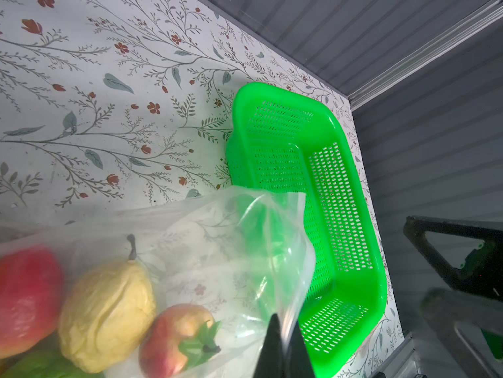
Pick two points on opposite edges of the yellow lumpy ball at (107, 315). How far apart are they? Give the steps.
Real span: about 6.4 cm
Edge pixels: (73, 286), (139, 342)
Apparent span = sqrt((139 - 73)^2 + (342 - 286)^2) = 87 px
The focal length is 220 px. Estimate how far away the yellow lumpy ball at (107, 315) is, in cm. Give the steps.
Depth = focal length * real span / apparent span = 220 * 6.4 / 87 = 16.2 cm
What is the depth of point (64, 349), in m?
0.155
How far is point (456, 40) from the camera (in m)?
0.599
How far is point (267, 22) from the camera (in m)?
0.514
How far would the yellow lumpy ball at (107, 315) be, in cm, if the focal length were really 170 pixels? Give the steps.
Depth = focal length * real span / apparent span = 170 * 6.4 / 87 = 12.5 cm
